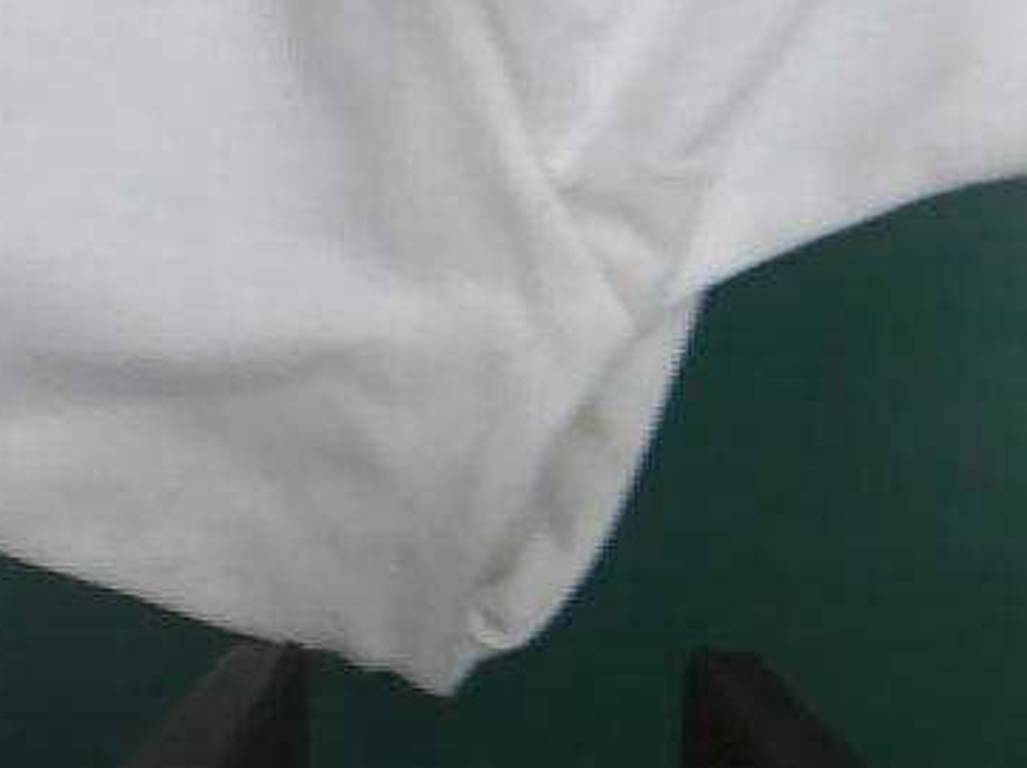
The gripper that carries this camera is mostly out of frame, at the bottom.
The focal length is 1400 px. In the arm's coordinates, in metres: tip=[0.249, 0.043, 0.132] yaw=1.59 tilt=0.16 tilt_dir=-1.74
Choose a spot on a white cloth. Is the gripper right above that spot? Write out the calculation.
White cloth: at (192, 189)
Where the gripper would land: (555, 516)
Gap right in the image ~ -0.044 m
Gap up in the image ~ 0.038 m
Image right, in the arm's axes = (cos(yaw), sin(yaw)) = (cos(1.59), sin(1.59)) = (-0.019, 1.000)
Image up, in the arm's axes = (-sin(yaw), cos(yaw)) = (-1.000, -0.019)
Move = gap right * image right + gap up * image up = -0.044 * (-0.019, 1.000) + 0.038 * (-1.000, -0.019) = (-0.037, -0.045) m
Goal = tip + move = (0.249, 0.043) + (-0.037, -0.045) = (0.212, -0.002) m
Length of the move = sqrt((-0.037)**2 + (-0.045)**2) = 0.058 m
Lined up (within 0.02 m)? 0.058 >= 0.02, so no
